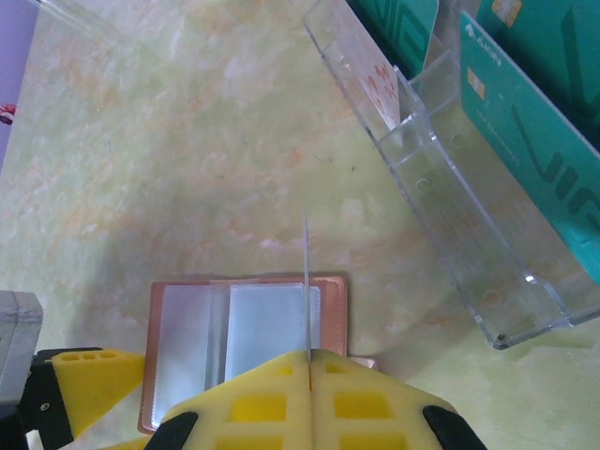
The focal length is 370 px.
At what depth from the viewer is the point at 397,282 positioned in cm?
18.4

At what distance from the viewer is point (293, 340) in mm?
208

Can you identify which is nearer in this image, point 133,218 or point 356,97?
point 356,97

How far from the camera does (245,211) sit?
0.25 meters

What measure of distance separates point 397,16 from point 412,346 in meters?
0.15

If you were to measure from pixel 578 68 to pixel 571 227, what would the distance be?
55 mm

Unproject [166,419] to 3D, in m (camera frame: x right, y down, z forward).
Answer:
(-0.023, 0.033, 0.062)

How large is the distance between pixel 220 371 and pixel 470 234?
0.17m

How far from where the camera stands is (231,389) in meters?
0.07

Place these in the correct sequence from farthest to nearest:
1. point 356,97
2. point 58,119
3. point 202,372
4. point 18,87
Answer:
point 18,87
point 58,119
point 202,372
point 356,97

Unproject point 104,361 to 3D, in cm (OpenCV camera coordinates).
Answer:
(-13.6, 9.3, 24.8)

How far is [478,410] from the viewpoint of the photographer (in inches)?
6.08

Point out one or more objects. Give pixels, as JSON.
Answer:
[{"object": "clear rack", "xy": [450, 187]}]

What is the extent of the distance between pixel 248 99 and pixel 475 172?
0.562 ft

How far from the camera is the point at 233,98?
0.28 metres

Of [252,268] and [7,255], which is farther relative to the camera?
[7,255]

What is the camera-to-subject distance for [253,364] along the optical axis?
219 mm

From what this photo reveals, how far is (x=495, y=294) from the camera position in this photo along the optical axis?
159mm
